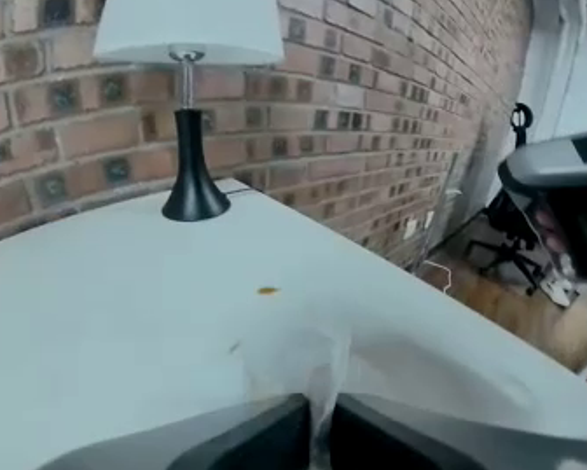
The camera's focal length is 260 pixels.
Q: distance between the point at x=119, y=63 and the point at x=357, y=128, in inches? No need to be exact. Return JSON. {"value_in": 23}
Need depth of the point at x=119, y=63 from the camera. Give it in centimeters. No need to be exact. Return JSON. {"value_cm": 31}
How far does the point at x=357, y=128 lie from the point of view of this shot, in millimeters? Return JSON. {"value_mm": 706}
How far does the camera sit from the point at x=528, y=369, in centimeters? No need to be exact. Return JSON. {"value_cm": 15}
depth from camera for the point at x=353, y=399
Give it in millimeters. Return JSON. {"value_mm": 88}
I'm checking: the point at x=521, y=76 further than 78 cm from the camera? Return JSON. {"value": true}
